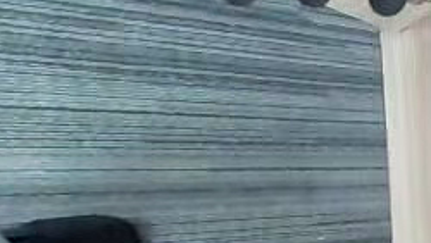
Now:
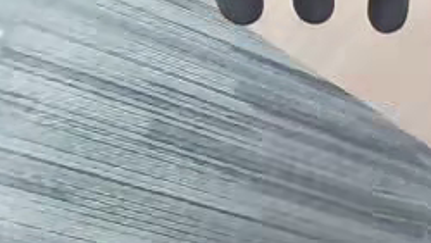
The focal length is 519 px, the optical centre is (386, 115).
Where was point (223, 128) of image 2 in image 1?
[85, 26]
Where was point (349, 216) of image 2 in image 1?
[250, 87]
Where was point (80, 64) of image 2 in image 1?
out of view
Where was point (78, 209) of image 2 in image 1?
out of view
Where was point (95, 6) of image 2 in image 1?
out of view
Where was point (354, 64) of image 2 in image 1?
out of view
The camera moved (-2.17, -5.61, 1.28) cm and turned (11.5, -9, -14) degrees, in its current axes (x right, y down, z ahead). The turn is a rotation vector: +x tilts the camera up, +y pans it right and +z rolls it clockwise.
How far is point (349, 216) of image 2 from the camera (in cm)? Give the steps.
In image 1: (250, 87)
Lens distortion: small
With the camera's turn undone = (250, 87) rotated by (-11.5, 9, 14) degrees = (331, 169)
Parallax in y = 169 - 216 = -47 px
Pixels from centre = 169 - 115 = 54 px
Depth = (focal length × move down - pixels from centre × move ahead) / parallax = (519 × (-5.61) - 54 × 1.28) / (-47) = (-2911.59 - 69.12) / (-47) = -2980.71 / (-47) = 63.4 cm
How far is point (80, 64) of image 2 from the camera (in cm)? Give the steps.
In image 1: out of view, so can't triangulate
Depth by eye ≈ 55.3 cm
